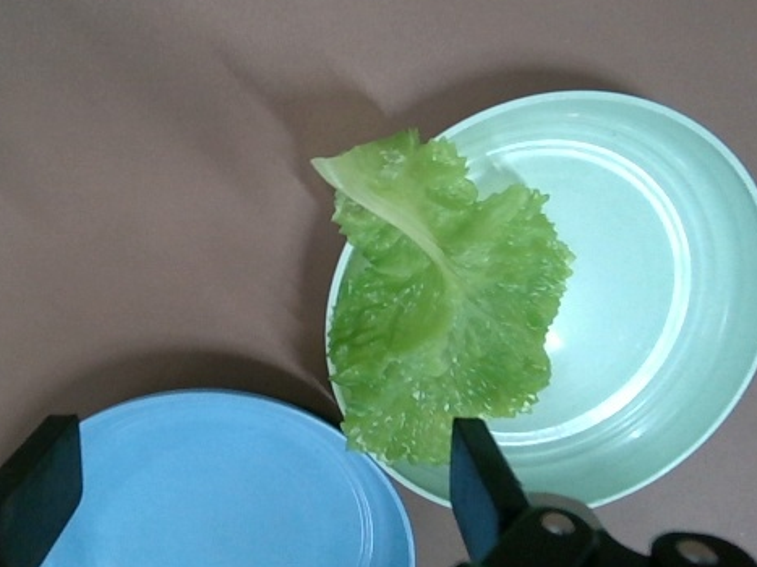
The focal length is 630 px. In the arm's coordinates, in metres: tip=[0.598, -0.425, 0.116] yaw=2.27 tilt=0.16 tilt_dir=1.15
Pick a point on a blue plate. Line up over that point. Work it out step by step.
Blue plate: pixel (222, 493)
Going straight down, the gripper lands at: (262, 292)
Offset right in the image ≈ -0.022 m
Offset up in the image ≈ -0.093 m
Image right, in the arm's axes = (cos(yaw), sin(yaw)) = (cos(2.27), sin(2.27)) = (-0.644, 0.765)
Image up, in the arm's axes = (-sin(yaw), cos(yaw)) = (-0.765, -0.644)
Move = offset right × image right + offset up × image up = -0.022 × (-0.644, 0.765) + (-0.093) × (-0.765, -0.644) = (0.085, 0.043) m
Goal = tip + move = (0.598, -0.425) + (0.085, 0.043) = (0.683, -0.382) m
Length of the move = √(0.085² + 0.043²) = 0.095 m
Lined up already (within 0.02 m)? 0.095 ≥ 0.02, so no
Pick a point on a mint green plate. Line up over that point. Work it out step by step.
Mint green plate: pixel (658, 337)
Going straight down, the gripper lands at: (262, 292)
Offset right in the image ≈ 0.185 m
Offset up in the image ≈ -0.029 m
Image right, in the arm's axes = (cos(yaw), sin(yaw)) = (cos(2.27), sin(2.27)) = (-0.644, 0.765)
Image up, in the arm's axes = (-sin(yaw), cos(yaw)) = (-0.765, -0.644)
Move = offset right × image right + offset up × image up = 0.185 × (-0.644, 0.765) + (-0.029) × (-0.765, -0.644) = (-0.097, 0.160) m
Goal = tip + move = (0.598, -0.425) + (-0.097, 0.160) = (0.501, -0.265) m
Length of the move = √((-0.097)² + 0.160²) = 0.187 m
Lined up already (within 0.02 m)? 0.187 ≥ 0.02, so no
